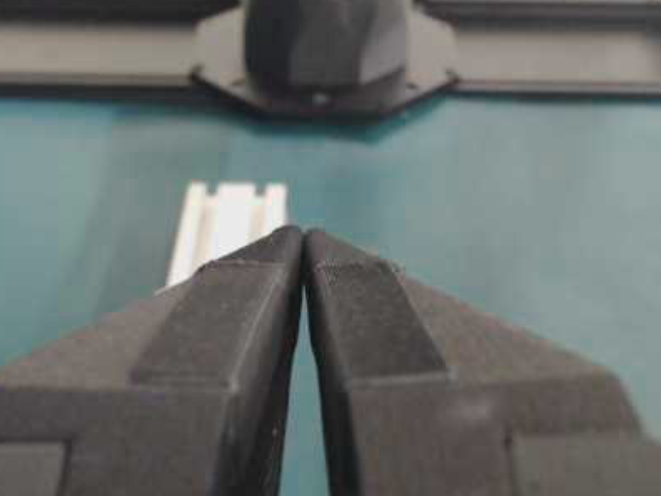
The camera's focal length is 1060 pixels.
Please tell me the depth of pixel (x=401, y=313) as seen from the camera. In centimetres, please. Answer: 11.8 cm.
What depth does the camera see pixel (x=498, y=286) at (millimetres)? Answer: 622 mm.
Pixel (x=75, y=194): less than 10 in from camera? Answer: Nope.
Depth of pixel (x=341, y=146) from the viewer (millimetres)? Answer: 756 mm.
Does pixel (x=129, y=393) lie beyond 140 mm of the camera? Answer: Nope.
